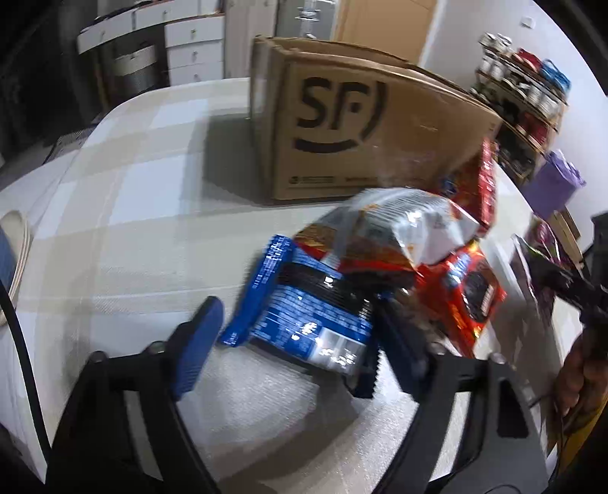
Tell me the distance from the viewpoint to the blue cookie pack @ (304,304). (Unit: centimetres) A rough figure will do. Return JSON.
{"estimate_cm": 11}

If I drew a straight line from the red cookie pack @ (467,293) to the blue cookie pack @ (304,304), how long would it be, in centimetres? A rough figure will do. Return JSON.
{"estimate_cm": 10}

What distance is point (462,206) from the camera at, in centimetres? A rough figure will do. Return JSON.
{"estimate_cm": 15}

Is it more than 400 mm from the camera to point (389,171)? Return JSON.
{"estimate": false}

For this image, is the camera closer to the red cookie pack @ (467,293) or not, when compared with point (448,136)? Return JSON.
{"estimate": true}

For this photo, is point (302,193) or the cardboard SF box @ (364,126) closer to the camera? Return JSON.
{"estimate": "cardboard SF box @ (364,126)"}

